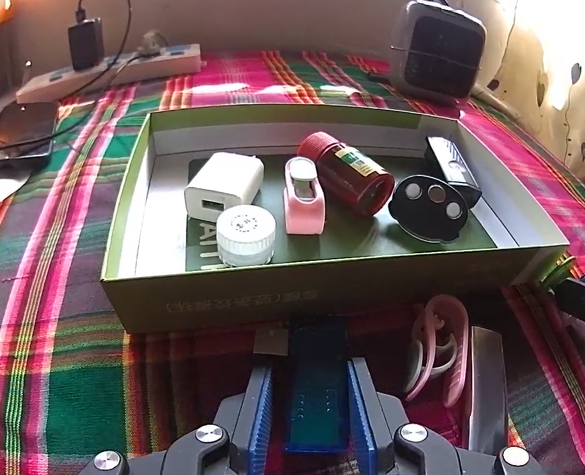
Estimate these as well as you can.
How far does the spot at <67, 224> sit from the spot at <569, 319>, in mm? 318 mm
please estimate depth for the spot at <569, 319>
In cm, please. 15.8 cm
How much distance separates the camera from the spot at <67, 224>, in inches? 6.9 in
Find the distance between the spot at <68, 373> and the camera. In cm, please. 11.2 cm
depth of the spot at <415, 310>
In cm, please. 15.2 cm
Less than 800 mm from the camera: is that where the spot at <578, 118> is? yes
